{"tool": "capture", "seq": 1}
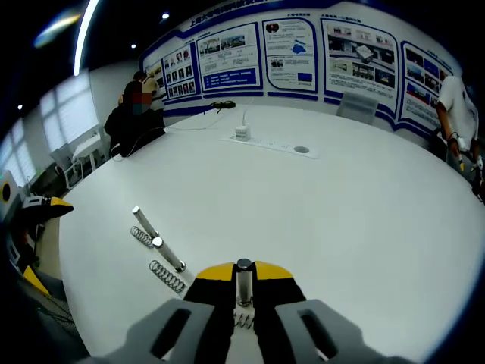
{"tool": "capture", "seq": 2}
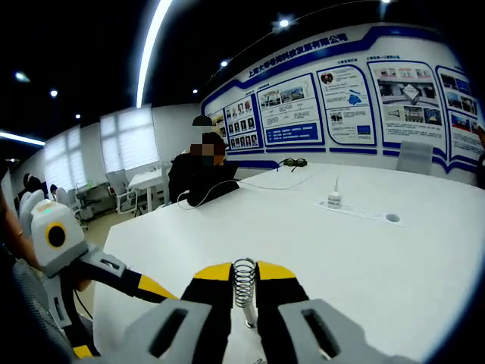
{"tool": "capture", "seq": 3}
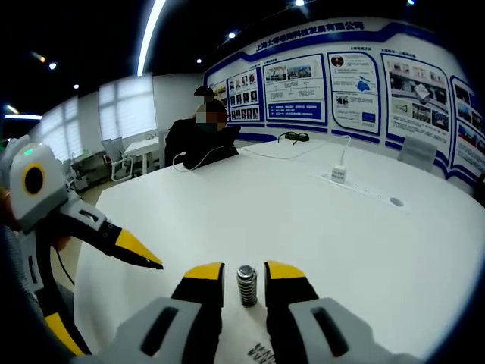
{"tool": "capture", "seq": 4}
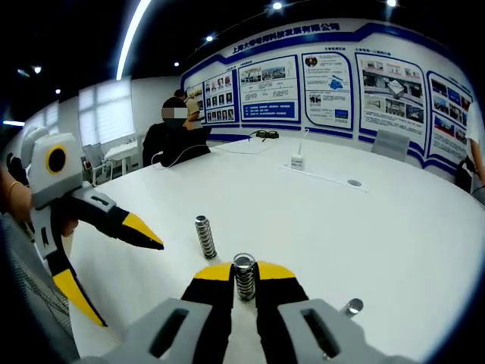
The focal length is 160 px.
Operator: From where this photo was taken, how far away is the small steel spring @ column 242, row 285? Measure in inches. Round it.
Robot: Depth: 4 inches.
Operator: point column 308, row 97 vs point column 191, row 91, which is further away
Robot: Point column 191, row 91 is the farther one.
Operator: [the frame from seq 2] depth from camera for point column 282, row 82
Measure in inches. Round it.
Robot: It's roughly 83 inches from the lens.
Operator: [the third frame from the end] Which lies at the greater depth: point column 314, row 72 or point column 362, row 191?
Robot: Point column 314, row 72 is further.
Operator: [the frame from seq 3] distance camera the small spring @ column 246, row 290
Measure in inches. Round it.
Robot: Close to 4 inches.
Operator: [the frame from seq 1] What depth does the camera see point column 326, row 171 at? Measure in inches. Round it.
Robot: Roughly 12 inches from the viewpoint.
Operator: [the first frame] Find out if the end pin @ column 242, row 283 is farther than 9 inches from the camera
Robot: No
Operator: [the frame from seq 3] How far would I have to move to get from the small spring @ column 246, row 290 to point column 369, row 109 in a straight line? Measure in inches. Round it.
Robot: roughly 85 inches
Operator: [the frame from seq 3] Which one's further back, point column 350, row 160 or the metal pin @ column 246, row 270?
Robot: I'd go with point column 350, row 160.
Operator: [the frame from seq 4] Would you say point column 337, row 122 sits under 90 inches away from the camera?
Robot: Yes
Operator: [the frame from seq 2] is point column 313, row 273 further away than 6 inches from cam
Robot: Yes
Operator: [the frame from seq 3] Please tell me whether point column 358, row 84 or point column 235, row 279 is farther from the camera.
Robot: Point column 358, row 84, I'd say.
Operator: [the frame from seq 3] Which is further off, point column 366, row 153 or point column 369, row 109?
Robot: Point column 369, row 109 is further.
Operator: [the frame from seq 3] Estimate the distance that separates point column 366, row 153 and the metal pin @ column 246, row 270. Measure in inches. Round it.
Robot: About 35 inches.
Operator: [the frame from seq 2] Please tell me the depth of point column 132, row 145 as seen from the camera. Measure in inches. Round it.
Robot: It's roughly 136 inches from the lens.
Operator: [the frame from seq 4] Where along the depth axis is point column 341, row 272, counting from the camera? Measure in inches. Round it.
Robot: The depth is 5 inches.
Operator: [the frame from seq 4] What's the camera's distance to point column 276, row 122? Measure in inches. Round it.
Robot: Its depth is about 92 inches.
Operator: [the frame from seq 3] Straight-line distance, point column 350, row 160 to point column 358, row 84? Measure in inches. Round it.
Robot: About 66 inches, straight-line.
